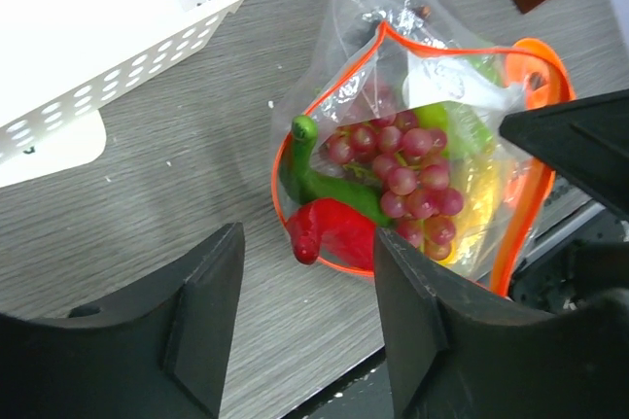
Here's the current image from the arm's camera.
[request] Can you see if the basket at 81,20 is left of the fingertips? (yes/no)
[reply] yes
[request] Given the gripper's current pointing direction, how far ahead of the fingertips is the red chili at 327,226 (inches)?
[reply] 0.9 inches in the pointing direction.
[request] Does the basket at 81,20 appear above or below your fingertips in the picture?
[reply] In the picture, the basket at 81,20 is above the fingertips.
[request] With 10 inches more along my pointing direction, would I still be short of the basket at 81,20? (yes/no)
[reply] no
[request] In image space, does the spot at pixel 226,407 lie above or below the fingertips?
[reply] In the camera image, the spot at pixel 226,407 is below the fingertips.
